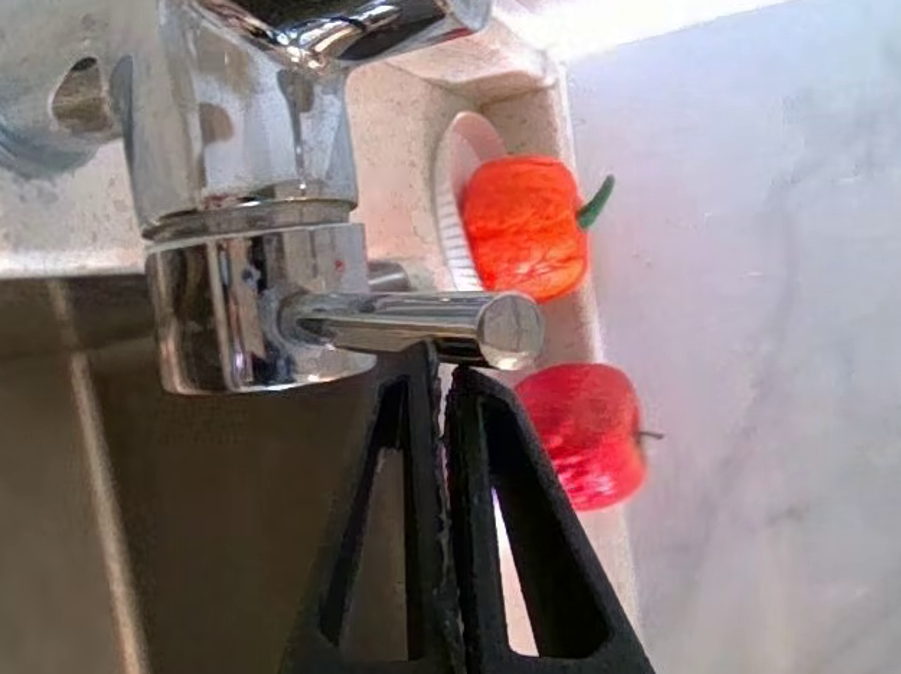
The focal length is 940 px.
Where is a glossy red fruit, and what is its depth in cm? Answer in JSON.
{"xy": [580, 399], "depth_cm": 47.7}
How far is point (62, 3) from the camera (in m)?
0.21
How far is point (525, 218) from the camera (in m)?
0.47
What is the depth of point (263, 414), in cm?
50.7
